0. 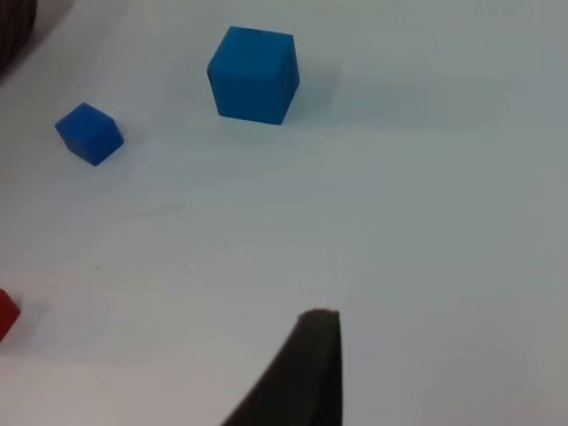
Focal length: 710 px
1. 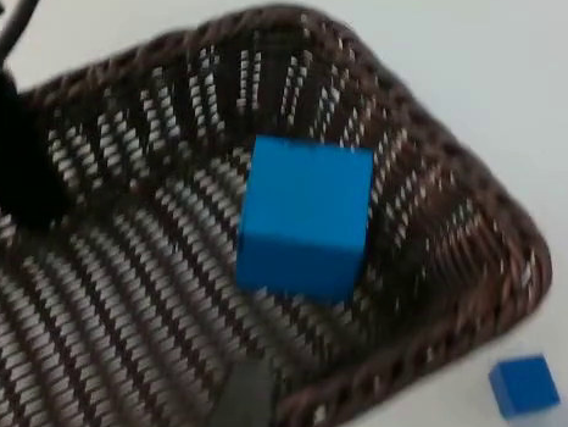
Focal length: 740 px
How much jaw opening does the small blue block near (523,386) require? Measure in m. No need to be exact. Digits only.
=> 0.03
